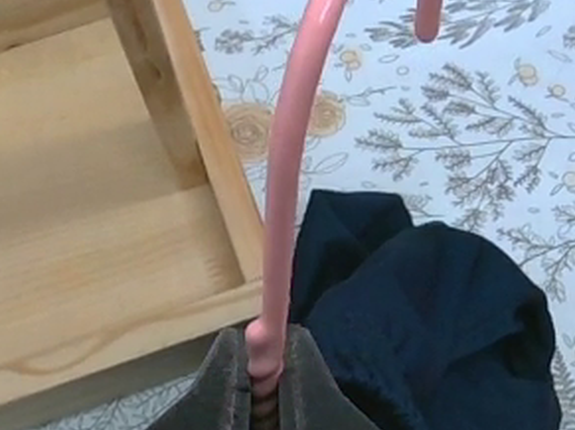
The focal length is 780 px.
I'd like the distance from the camera to the spot at pixel x=85, y=182.
[A] 0.095 m
[B] 0.258 m
[C] 0.424 m
[D] 0.157 m
Answer: [C]
Please tell me the depth of the spot at pixel x=496, y=129 as seen from the camera.
[A] 1.919 m
[B] 0.429 m
[C] 0.907 m
[D] 0.203 m
Answer: [B]
which one closer to camera, the spot at pixel x=131, y=28 or the spot at pixel x=52, y=215?
[A] the spot at pixel x=52, y=215
[B] the spot at pixel x=131, y=28
Answer: [B]
